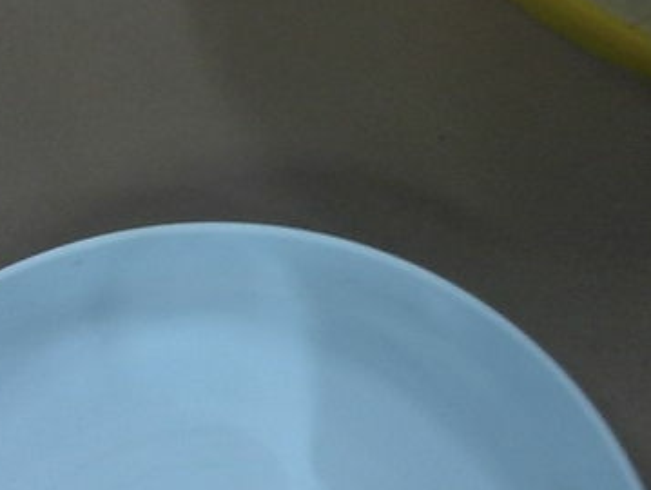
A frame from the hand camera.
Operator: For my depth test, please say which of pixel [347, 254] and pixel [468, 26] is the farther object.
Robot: Pixel [468, 26]
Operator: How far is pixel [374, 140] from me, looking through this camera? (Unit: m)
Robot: 0.180 metres
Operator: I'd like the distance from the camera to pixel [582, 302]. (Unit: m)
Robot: 0.187 metres
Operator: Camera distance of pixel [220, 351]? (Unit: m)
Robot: 0.170 metres
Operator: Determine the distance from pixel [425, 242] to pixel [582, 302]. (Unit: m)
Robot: 0.037 metres
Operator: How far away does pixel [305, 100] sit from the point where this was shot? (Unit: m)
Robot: 0.178 metres
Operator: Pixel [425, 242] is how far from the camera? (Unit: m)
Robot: 0.182 metres
